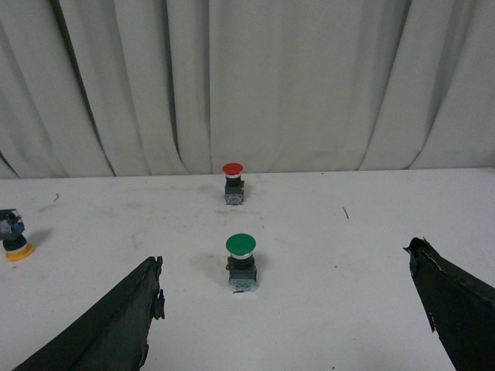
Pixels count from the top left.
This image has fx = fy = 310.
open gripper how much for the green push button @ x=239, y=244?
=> About 37 millimetres
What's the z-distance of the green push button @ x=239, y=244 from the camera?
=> About 386 millimetres
